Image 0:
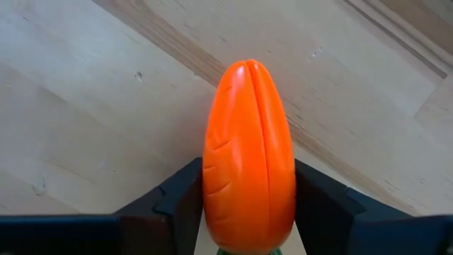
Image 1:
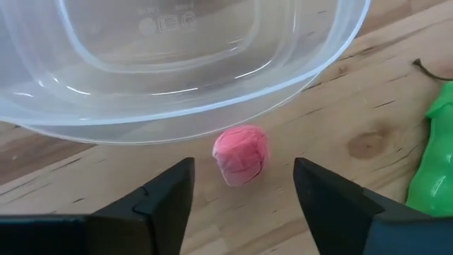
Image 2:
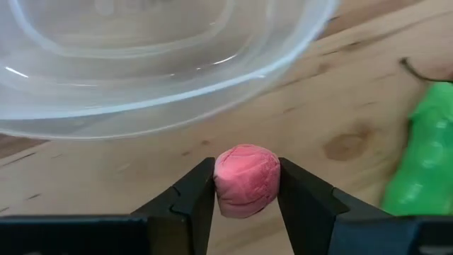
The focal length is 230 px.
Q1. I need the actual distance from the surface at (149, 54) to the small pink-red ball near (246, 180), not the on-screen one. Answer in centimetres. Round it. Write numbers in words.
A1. Seven centimetres

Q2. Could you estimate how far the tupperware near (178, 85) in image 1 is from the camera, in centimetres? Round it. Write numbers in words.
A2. Twelve centimetres

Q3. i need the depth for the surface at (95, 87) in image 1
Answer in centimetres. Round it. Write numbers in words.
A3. Eleven centimetres

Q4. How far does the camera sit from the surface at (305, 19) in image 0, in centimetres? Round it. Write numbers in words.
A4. Ten centimetres

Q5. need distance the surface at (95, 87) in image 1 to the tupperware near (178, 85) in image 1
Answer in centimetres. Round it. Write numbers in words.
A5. Four centimetres

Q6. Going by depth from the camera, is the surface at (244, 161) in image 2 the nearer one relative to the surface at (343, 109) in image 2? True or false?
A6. True

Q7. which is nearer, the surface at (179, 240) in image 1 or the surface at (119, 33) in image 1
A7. The surface at (179, 240) in image 1

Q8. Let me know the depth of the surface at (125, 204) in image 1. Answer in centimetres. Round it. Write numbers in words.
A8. Six centimetres

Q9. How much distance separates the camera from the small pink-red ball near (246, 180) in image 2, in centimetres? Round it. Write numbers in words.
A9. Eight centimetres

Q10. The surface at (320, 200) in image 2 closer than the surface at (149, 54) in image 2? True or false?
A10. True

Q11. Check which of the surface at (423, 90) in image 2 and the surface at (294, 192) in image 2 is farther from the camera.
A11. The surface at (423, 90) in image 2

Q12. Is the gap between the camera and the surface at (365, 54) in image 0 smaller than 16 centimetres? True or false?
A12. True

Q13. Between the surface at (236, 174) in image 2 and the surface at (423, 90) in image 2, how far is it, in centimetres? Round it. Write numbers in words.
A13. Thirteen centimetres

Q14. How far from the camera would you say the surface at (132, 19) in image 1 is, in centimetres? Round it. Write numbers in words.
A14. Eleven centimetres

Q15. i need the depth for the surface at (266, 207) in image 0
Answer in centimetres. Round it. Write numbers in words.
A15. Eight centimetres

